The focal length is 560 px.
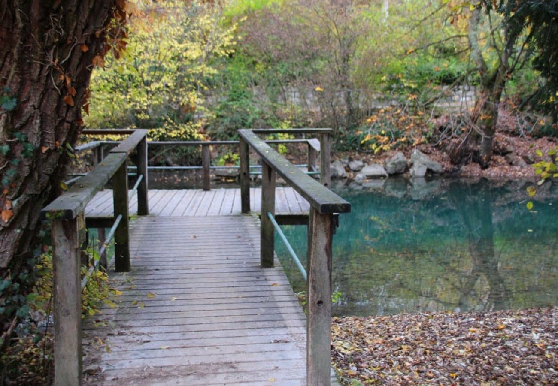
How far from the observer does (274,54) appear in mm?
19031

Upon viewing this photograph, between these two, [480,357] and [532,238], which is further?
[532,238]

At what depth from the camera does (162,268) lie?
504cm

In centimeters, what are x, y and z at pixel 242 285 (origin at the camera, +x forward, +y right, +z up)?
(457, -30, -76)

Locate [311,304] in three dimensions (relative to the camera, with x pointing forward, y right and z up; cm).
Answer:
(272, 16, -54)

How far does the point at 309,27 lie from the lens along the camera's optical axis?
60.8 feet

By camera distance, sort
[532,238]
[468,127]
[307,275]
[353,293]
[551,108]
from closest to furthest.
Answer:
[307,275], [551,108], [353,293], [532,238], [468,127]

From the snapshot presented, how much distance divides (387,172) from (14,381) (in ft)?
53.5

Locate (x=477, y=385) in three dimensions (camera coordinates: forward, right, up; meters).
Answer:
(4.46, 1.59, -1.55)

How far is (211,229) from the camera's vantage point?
640 cm

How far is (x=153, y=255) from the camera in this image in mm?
5426

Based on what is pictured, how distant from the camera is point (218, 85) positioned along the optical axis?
1914 cm

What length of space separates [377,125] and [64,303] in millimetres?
16569

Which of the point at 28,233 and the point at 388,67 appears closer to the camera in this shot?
the point at 28,233

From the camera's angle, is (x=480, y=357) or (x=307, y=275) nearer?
(x=307, y=275)

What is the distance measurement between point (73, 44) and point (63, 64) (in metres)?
0.14

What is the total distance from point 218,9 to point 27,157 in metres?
14.7

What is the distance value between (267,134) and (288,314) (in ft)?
49.7

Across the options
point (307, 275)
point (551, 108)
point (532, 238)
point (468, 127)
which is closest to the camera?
point (307, 275)

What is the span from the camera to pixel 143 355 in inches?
131

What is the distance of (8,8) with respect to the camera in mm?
2979

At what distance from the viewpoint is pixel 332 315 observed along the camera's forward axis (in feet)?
23.6

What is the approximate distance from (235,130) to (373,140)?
474cm
